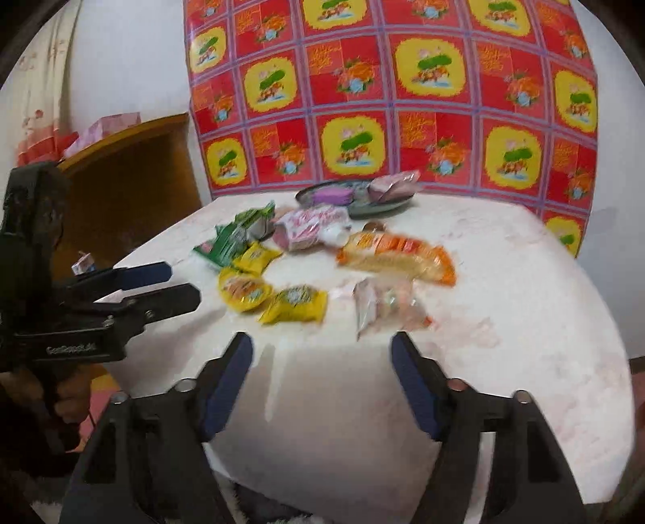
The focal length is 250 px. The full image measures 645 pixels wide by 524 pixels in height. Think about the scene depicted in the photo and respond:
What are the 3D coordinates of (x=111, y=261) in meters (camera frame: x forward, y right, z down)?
(0.619, -0.722, -0.030)

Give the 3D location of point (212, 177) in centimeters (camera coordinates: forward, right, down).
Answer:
(53.2, -26.9, -22.6)

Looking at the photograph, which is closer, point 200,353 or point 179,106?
point 200,353

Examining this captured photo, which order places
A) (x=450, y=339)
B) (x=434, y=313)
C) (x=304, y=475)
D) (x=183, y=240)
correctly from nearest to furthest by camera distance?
(x=304, y=475) → (x=450, y=339) → (x=434, y=313) → (x=183, y=240)

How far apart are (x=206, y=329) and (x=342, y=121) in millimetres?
390

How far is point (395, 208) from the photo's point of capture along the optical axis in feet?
1.06

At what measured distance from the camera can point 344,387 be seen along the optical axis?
0.392ft

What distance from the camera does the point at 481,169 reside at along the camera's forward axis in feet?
1.10

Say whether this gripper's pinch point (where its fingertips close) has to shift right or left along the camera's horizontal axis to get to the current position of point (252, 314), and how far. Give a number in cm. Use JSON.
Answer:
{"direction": "left", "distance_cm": 5.3}

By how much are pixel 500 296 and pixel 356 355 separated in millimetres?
120

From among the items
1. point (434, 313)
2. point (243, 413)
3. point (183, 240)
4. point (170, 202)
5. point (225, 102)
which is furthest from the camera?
point (170, 202)

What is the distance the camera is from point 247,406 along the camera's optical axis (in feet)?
0.37

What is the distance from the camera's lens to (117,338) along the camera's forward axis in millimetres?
85

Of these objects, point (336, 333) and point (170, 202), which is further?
point (170, 202)

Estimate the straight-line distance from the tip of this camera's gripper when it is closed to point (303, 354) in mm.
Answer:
23

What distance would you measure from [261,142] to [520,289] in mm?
494

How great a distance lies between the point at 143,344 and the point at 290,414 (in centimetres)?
13.9

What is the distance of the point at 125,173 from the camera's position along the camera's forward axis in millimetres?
550

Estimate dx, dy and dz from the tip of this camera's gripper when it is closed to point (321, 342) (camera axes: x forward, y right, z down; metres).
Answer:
(0.019, -0.002, 0.008)

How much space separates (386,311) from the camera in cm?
15.2

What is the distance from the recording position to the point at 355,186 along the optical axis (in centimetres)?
41.7

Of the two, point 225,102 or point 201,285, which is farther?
point 225,102

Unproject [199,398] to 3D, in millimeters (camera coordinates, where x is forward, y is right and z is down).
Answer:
(67, -41, 42)

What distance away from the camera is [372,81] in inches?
12.51

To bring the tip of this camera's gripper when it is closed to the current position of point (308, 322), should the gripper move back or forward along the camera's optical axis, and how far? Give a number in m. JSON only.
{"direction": "forward", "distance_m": 0.034}

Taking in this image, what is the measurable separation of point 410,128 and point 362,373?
388 millimetres

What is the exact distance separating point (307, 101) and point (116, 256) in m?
0.78
